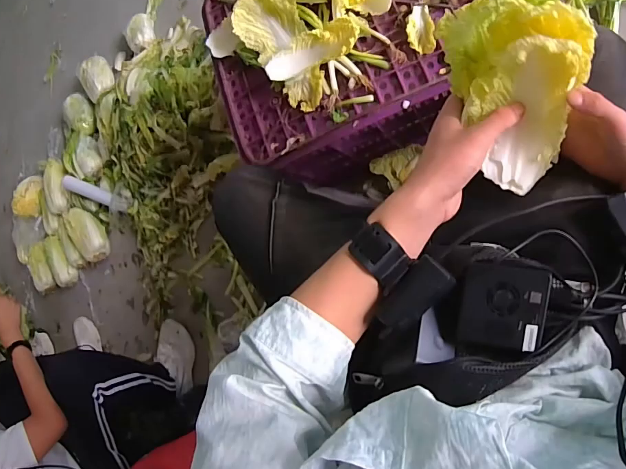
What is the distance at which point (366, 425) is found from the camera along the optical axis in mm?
282

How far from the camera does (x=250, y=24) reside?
2.124ft

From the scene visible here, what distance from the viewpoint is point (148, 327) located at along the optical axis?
1.30m

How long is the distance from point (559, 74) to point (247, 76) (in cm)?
53.8

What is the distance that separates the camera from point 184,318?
1.24 meters

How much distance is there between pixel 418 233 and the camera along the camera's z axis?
1.215 feet

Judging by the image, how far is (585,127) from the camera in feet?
1.18

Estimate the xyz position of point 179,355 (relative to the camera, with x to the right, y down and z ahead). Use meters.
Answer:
(-0.415, 0.352, 1.186)

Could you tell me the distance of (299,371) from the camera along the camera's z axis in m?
0.35

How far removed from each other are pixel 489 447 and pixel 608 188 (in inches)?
12.04

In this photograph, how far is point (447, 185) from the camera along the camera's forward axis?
36.2cm

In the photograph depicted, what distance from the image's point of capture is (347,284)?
0.36m

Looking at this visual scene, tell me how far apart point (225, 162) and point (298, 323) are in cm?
81.9

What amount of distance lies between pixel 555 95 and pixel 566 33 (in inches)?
2.43

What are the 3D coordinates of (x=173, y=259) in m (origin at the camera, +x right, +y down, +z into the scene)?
(-0.436, 0.077, 1.255)

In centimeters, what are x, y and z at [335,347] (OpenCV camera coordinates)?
(1.7, 9.9, 36.3)
